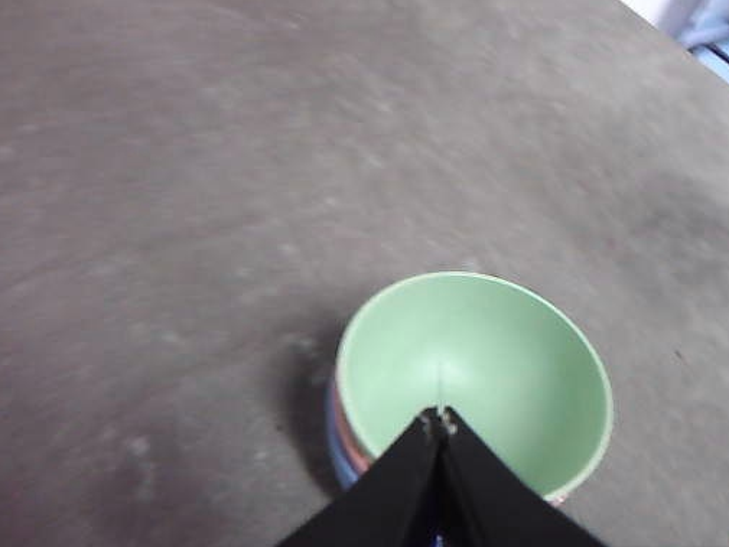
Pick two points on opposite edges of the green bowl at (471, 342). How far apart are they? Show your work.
True size ≈ 15.4 cm
Edges: (341, 345), (611, 409)
Size in pixels = √((611 - 341)² + (409 - 345)²) = 277 px
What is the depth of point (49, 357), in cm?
41.4
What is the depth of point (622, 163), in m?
0.750
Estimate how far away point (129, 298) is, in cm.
45.7
